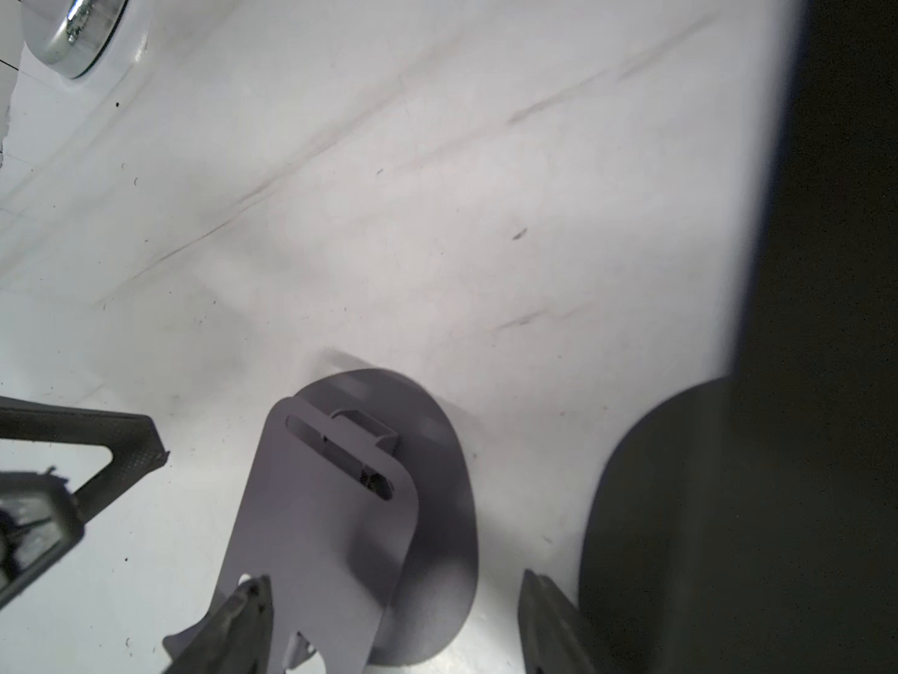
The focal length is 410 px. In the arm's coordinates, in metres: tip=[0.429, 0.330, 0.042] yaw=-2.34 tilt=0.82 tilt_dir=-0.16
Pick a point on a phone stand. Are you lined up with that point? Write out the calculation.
Phone stand: at (328, 540)
Spot straight below the gripper: (435, 576)
Offset right in the picture ≈ -0.023 m
Offset up in the picture ≈ 0.010 m
Picture right, in the arm's axes = (cos(yaw), sin(yaw)) = (cos(-2.34), sin(-2.34)) = (-0.696, -0.718)
Picture up, in the arm's axes = (-sin(yaw), cos(yaw)) = (0.718, -0.696)
Move = offset right * picture right + offset up * picture up = -0.023 * (-0.696, -0.718) + 0.010 * (0.718, -0.696) = (0.023, 0.010) m
Goal = tip + move = (0.429, 0.330) + (0.023, 0.010) = (0.452, 0.340) m
Length of the move = sqrt(0.023^2 + 0.010^2) = 0.025 m
Lined up (within 0.02 m)? 0.025 >= 0.02, so no
